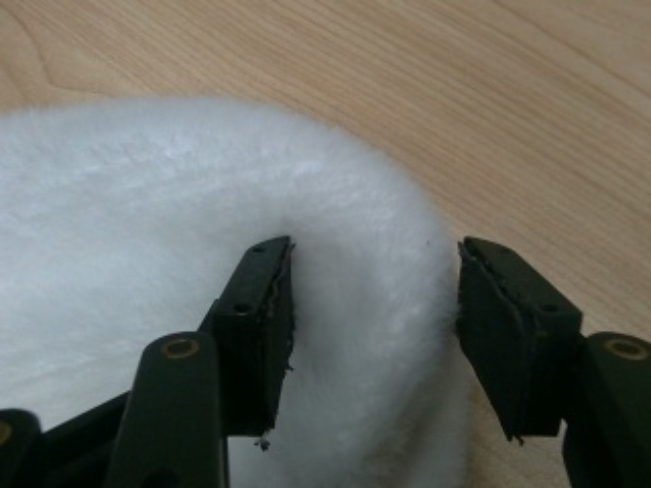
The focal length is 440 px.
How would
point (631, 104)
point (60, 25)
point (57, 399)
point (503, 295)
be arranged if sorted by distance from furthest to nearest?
point (60, 25) > point (631, 104) > point (57, 399) > point (503, 295)

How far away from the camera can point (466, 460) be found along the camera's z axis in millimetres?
98

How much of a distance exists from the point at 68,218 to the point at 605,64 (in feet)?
0.518

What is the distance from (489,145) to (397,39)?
0.148 feet

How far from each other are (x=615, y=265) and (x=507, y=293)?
6.6 centimetres

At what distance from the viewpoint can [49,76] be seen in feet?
0.485

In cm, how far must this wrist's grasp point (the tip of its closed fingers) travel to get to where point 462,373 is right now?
3.3

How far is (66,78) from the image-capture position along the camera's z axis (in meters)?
0.147

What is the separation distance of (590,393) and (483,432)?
4.5 cm

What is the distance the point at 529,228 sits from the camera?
0.403ft

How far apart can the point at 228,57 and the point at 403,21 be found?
57 millimetres

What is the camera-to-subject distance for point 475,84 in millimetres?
133

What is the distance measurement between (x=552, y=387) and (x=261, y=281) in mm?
51

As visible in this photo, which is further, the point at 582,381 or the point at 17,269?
the point at 17,269

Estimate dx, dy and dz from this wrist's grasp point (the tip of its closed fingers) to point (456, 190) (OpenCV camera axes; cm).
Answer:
(2.6, -2.2, 1.5)

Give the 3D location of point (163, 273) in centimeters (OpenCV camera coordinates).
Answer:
(-3.9, 0.7, 10.8)

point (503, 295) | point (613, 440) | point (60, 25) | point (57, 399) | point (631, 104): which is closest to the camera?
point (613, 440)

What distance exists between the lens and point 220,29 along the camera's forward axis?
0.146 meters

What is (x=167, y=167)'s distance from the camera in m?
0.108

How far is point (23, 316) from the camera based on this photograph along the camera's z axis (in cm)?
10.8

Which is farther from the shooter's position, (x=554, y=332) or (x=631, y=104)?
(x=631, y=104)

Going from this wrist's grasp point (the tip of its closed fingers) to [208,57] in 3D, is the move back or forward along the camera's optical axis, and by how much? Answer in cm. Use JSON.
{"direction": "forward", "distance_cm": 3.2}

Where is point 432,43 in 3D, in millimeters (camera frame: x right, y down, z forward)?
(34, -63, 138)

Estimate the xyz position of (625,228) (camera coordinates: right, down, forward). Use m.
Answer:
(0.084, -0.004, 0.120)

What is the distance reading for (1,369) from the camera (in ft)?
0.347

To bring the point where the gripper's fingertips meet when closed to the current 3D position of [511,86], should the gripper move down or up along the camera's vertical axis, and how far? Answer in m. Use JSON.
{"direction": "up", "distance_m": 0.054}
